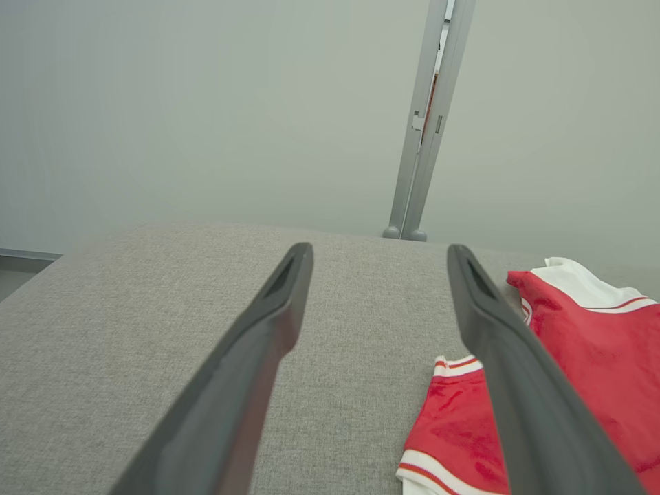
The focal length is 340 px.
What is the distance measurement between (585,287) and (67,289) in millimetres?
549

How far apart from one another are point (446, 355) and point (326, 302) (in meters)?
0.12

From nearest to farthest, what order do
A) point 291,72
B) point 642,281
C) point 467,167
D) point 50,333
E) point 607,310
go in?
1. point 50,333
2. point 607,310
3. point 642,281
4. point 291,72
5. point 467,167

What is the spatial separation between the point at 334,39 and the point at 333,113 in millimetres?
130

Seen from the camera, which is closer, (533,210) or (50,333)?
(50,333)

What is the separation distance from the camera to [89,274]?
366mm

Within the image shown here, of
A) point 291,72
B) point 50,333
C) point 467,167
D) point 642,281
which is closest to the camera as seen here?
point 50,333

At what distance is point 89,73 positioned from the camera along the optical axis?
66.3 cm

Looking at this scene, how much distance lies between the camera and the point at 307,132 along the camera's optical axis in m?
0.69

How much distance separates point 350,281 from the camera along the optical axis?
1.204ft

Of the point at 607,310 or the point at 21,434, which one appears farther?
the point at 607,310

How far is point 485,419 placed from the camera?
0.730ft

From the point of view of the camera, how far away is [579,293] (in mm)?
358

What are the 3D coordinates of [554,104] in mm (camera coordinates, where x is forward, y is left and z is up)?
(618, -453, 291)

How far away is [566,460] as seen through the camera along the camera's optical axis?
0.161ft

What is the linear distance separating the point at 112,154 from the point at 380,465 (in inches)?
31.27

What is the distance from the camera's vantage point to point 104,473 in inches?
8.11

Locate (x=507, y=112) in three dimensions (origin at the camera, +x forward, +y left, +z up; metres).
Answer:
(0.635, -0.360, 0.276)

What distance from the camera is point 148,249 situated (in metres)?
0.41

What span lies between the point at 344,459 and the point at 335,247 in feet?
0.85

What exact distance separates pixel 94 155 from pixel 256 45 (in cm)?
41.9

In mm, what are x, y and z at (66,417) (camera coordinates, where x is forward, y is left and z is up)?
(232, 170, -110)
